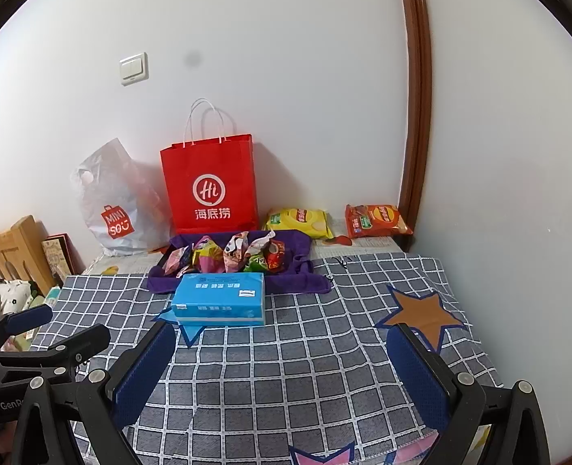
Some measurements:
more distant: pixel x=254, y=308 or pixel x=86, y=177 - Pixel x=86, y=177.
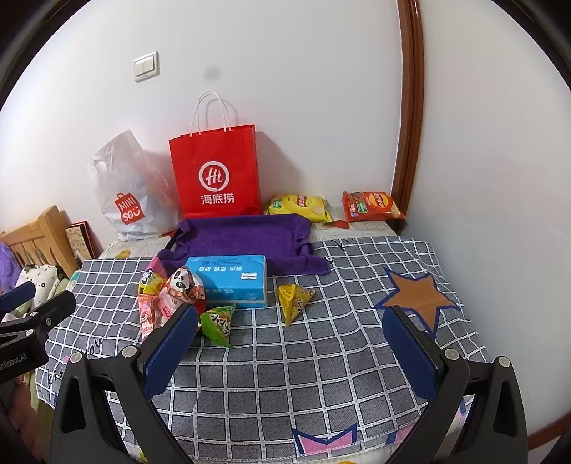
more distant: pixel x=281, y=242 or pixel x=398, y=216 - Pixel x=398, y=216.
